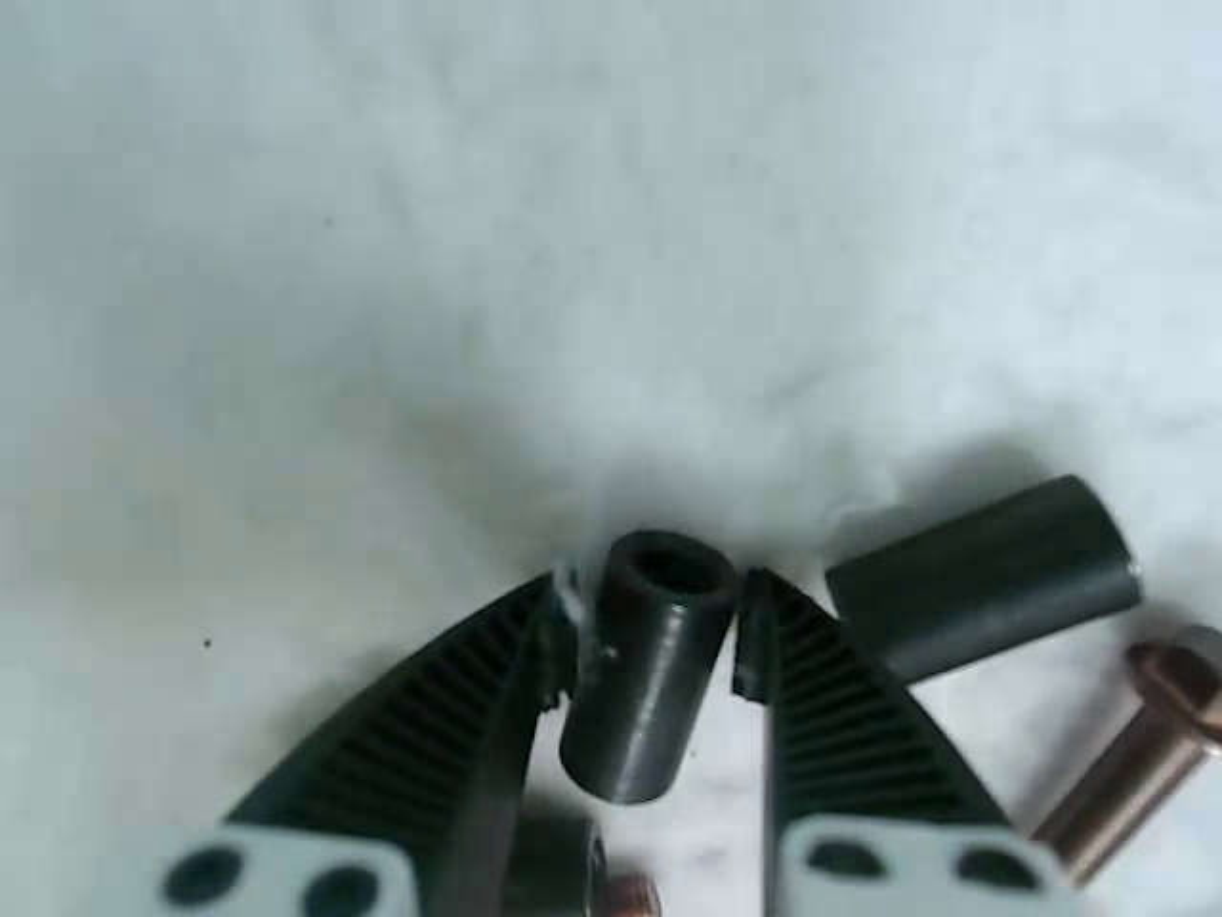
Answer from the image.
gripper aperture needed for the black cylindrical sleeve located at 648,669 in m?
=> 0.018 metres
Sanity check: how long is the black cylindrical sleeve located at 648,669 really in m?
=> 0.039 metres
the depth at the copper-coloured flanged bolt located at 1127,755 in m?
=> 0.121 metres
